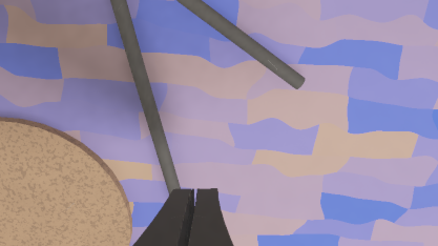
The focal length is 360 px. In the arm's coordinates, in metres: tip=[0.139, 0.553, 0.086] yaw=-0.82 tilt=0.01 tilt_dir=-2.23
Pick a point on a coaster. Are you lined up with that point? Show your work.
Coaster: at (33, 212)
Going straight down, the gripper lands at: (201, 152)
Error right in the picture ≈ -0.073 m
Error up in the picture ≈ -0.026 m
Picture right, in the arm's axes = (cos(yaw), sin(yaw)) = (cos(-0.82), sin(-0.82)) = (0.682, -0.731)
Picture up, in the arm's axes = (-sin(yaw), cos(yaw)) = (0.731, 0.682)
Move = error right × picture right + error up × picture up = -0.073 × (0.682, -0.731) + (-0.026) × (0.731, 0.682) = (-0.069, 0.036) m
Goal = tip + move = (0.139, 0.553) + (-0.069, 0.036) = (0.070, 0.589) m
Distance to move = √((-0.069)² + 0.036²) = 0.078 m
Lined up (within 0.02 m)? 0.078 ≥ 0.02, so no
